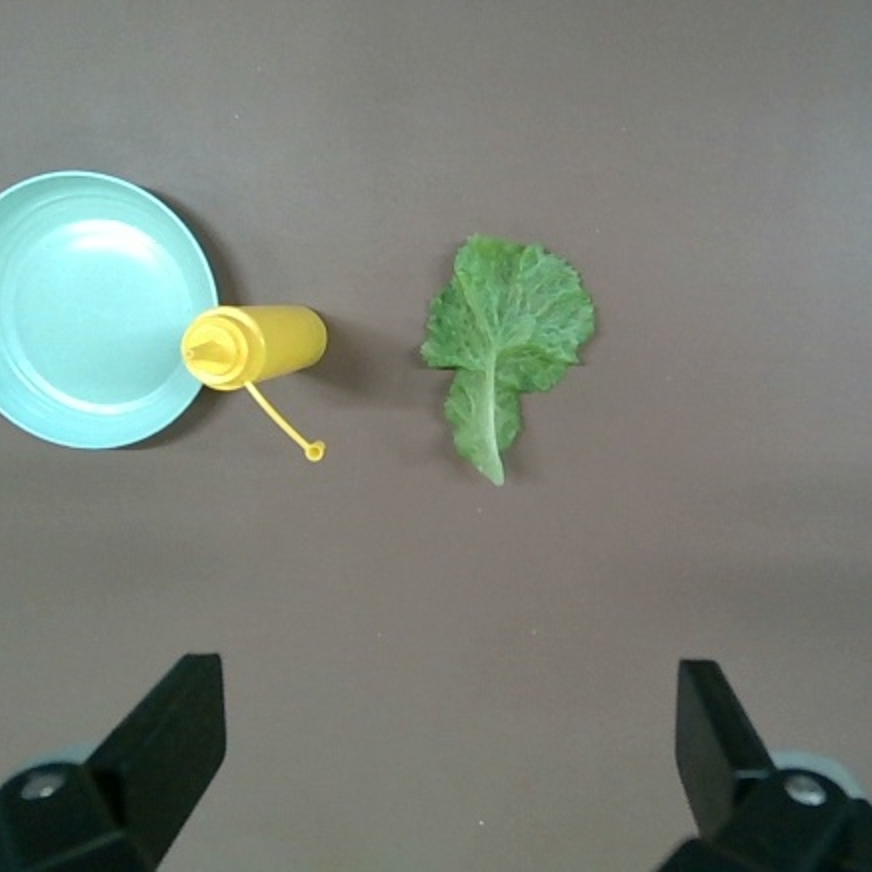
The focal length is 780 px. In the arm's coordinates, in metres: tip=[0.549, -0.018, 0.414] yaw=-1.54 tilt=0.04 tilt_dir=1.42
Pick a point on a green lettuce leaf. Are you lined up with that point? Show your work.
Green lettuce leaf: pixel (511, 321)
Spot straight below the gripper: (512, 417)
Error right in the image ≈ 0.000 m
Error up in the image ≈ 0.070 m
Image right, in the arm's axes = (cos(yaw), sin(yaw)) = (cos(-1.54), sin(-1.54)) = (0.031, -1.000)
Image up, in the arm's axes = (-sin(yaw), cos(yaw)) = (1.000, 0.031)
Move = error right · image right + error up · image up = 0.000 · (0.031, -1.000) + 0.070 · (1.000, 0.031) = (0.070, 0.002) m
New position = tip + move = (0.549, -0.018) + (0.070, 0.002) = (0.619, -0.016) m
Distance to move = √(0.070² + 0.002²) = 0.070 m
Lined up (within 0.02 m)? 0.070 ≥ 0.02, so no
